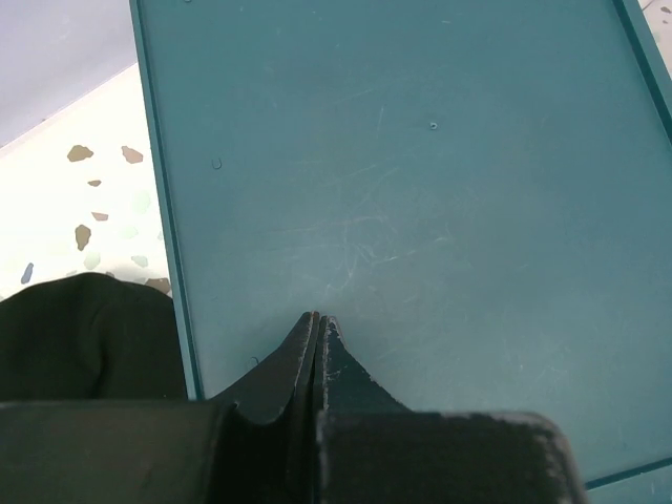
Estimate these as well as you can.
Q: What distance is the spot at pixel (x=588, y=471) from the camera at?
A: 15.0 cm
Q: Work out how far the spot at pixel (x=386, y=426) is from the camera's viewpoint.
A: 3.3 cm
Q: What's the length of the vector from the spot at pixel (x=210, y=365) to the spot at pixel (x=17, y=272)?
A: 24.9 cm
